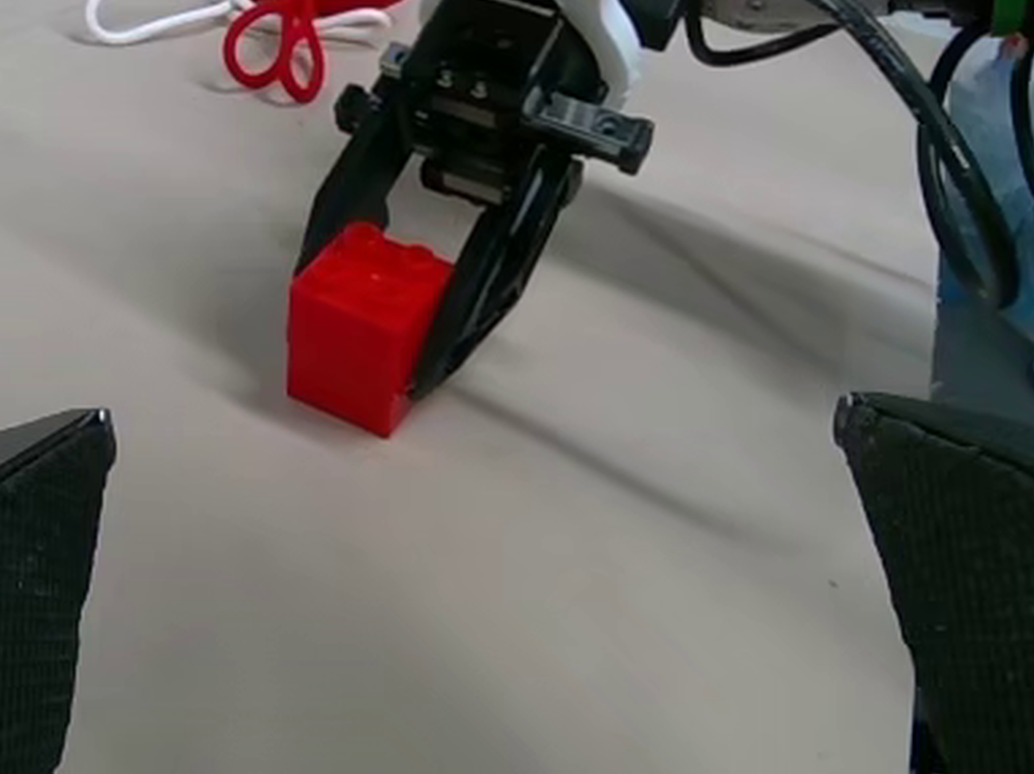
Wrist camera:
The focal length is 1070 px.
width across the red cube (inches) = 1.3
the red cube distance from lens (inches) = 10.0
